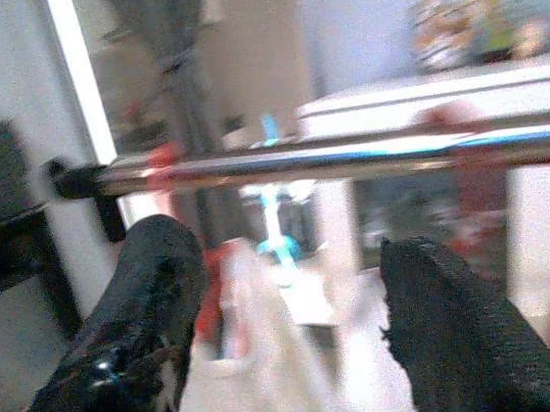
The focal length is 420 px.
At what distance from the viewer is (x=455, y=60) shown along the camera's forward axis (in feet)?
2.830

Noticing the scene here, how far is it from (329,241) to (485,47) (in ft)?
1.647

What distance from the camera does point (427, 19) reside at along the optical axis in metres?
0.879

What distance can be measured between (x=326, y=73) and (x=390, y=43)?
6.24 inches

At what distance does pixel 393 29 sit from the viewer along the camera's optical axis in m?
0.911

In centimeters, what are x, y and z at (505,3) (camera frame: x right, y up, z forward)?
(45.6, 40.1, 83.2)

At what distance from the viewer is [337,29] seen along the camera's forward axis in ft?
3.148

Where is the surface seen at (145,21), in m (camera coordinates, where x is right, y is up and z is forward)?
(-0.327, 0.464, 1.026)

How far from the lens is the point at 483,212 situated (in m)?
0.831

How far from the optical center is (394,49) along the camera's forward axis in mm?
924

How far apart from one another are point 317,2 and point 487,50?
1.249 feet

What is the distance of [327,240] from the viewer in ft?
2.768

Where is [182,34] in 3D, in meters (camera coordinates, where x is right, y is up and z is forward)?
(-0.237, 0.438, 1.043)

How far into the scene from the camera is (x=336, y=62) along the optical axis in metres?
0.985

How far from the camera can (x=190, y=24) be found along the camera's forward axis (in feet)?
3.377
